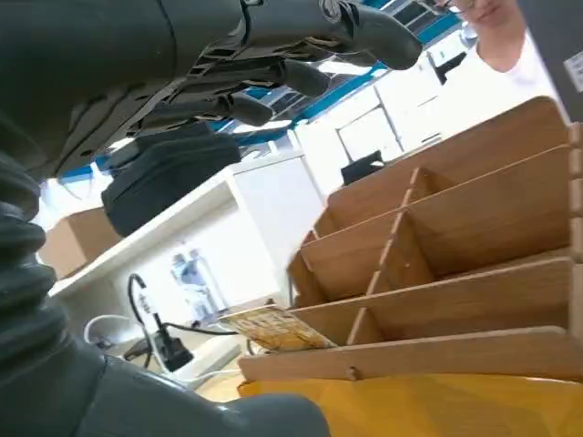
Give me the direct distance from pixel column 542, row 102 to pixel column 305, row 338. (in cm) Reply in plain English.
It comes to 20.3 cm.
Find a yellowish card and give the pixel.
column 275, row 329
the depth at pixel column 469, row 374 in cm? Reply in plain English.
About 14.7 cm from the camera.
